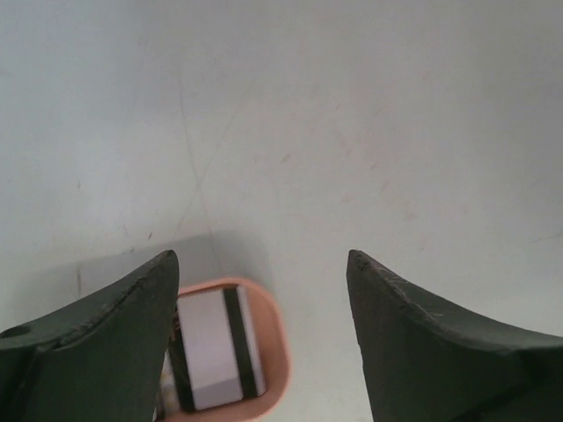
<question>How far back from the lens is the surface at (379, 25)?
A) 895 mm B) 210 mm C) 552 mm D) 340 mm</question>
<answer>D)</answer>
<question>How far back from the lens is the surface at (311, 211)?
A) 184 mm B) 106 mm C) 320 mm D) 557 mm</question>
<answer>C)</answer>
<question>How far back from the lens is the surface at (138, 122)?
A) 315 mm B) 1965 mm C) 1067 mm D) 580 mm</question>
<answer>A)</answer>
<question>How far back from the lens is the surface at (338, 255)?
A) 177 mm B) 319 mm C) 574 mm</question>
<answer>B)</answer>
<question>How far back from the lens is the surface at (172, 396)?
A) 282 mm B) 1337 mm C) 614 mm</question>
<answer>A)</answer>
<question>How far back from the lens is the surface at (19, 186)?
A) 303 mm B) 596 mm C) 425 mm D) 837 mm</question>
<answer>A)</answer>
